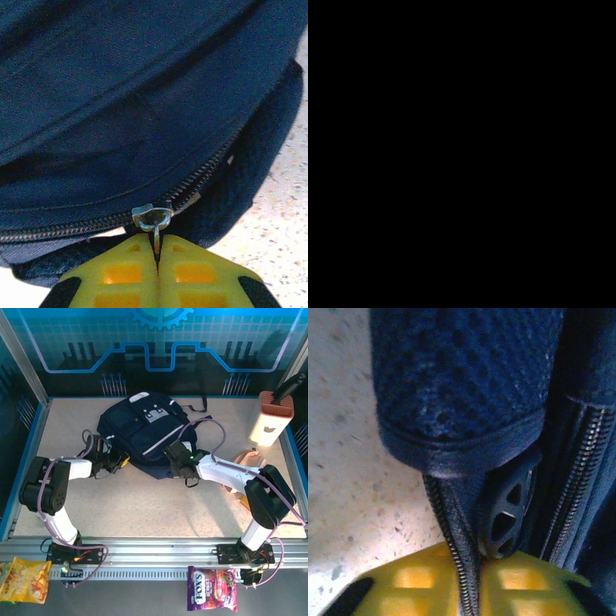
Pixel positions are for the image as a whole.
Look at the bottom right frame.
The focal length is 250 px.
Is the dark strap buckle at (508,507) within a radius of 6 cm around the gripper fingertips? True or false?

true

